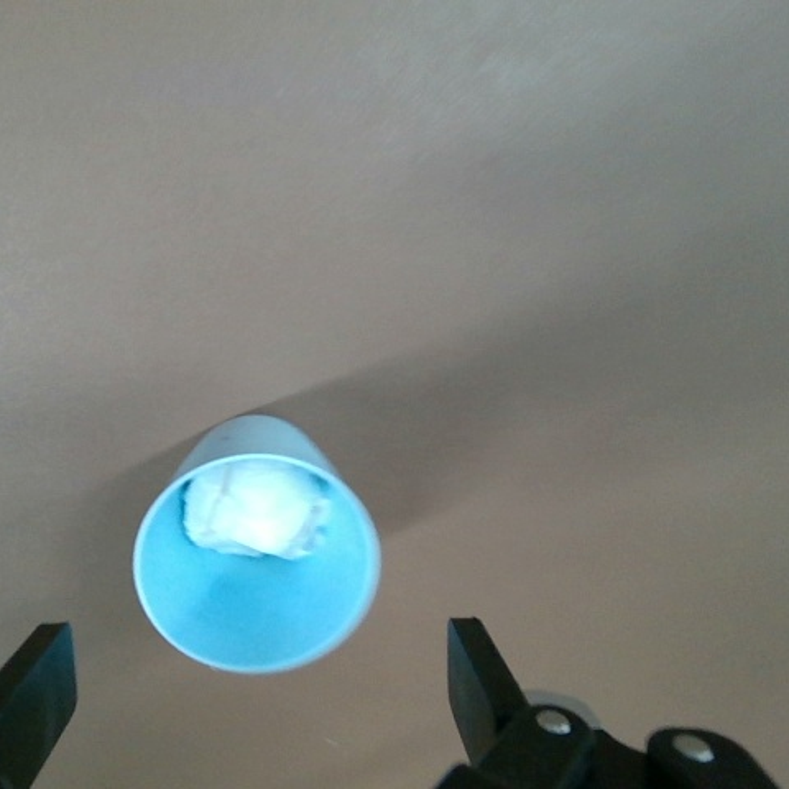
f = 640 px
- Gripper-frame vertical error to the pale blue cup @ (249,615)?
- 26 millimetres down
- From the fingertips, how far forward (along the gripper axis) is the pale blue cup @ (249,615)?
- 62 millimetres
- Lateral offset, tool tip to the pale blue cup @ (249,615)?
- 9 millimetres to the left
